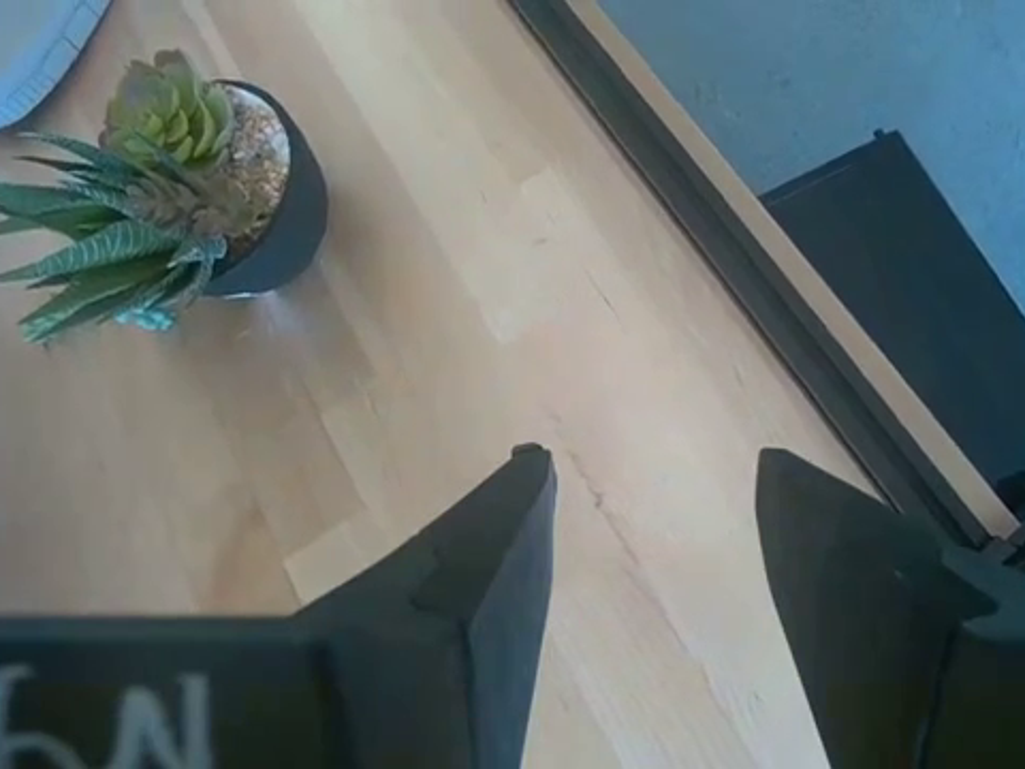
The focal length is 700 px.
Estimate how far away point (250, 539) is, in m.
0.332
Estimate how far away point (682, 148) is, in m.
0.324
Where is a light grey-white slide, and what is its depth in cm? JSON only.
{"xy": [5, 43], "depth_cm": 40.7}
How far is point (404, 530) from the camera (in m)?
0.320
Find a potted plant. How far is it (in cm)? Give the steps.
Pixel: (186, 203)
Edges: (10, 281), (295, 125)
Apparent size = sqrt((295 - 10)**2 + (281 - 125)**2) = 325 px
True size ~ 12.9 cm
Depth = focal length * true size / apparent size = 700 * 12.9 / 325 = 27.8 cm
